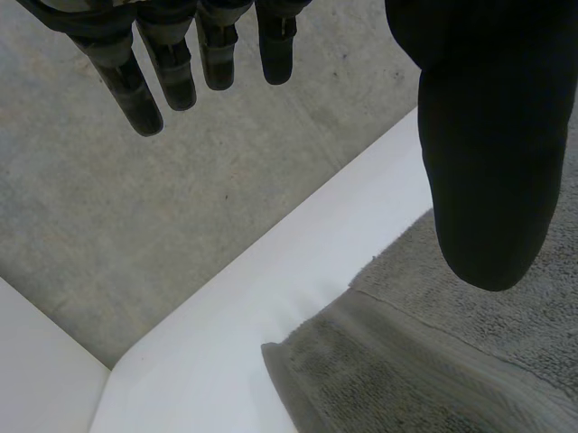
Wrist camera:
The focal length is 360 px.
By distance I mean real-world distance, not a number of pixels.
Input: What's the length of the vector from the point at <331, 136> to the point at <343, 188>?
Output: 0.135 m
Input: If I'm looking through this camera, how far away is the point at <120, 268>?
Output: 0.619 m
Input: depth check: the point at <301, 172> beyond the point at <79, 137>?
Output: Yes
Input: For this image, determine the depth of the point at <179, 204>.
Output: 0.631 m
Input: How far is the point at <343, 188> from me, looking through this camera?
Output: 0.616 m
